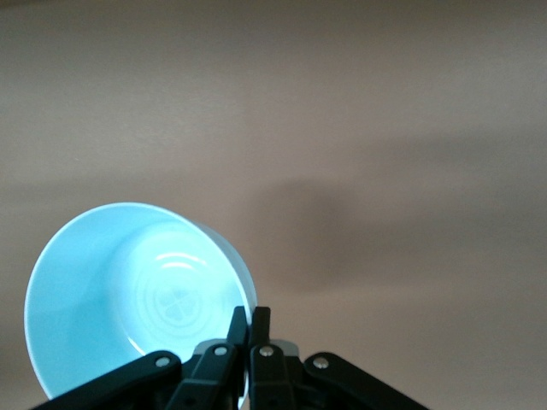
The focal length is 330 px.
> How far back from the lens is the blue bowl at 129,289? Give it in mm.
205 mm
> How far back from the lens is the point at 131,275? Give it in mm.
205 mm
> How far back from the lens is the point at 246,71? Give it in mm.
332 mm
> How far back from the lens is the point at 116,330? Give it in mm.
203 mm
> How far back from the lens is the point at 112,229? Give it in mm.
184 mm
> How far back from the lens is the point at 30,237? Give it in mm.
402 mm
